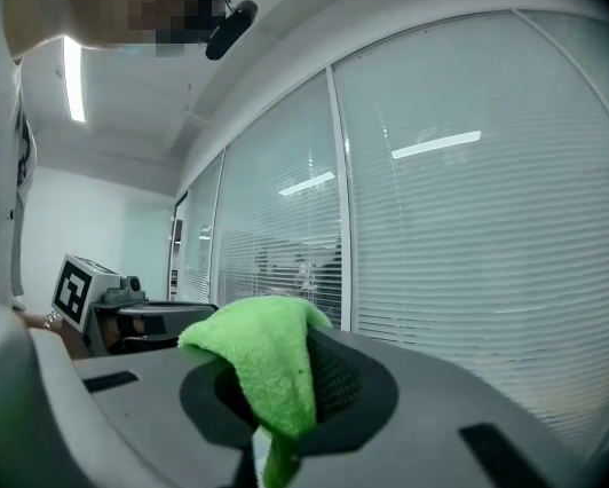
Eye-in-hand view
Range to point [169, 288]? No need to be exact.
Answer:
about 243 centimeters
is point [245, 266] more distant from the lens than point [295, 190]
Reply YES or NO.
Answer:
YES
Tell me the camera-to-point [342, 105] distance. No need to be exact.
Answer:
about 63 centimeters
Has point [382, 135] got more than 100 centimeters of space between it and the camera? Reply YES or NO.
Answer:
NO
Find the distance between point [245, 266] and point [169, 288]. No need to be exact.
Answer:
about 253 centimeters
